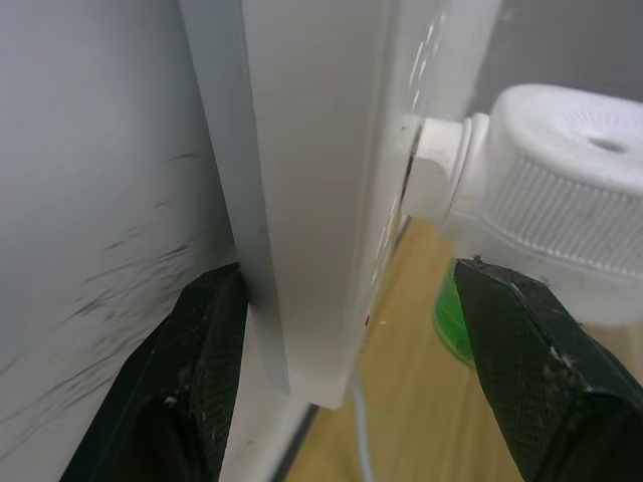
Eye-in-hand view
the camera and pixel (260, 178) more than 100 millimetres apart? No.
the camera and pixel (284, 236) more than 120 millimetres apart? No.
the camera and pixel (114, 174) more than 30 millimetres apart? Yes.
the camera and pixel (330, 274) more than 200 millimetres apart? No.
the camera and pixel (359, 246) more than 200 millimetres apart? No.
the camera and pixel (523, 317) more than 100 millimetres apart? No.
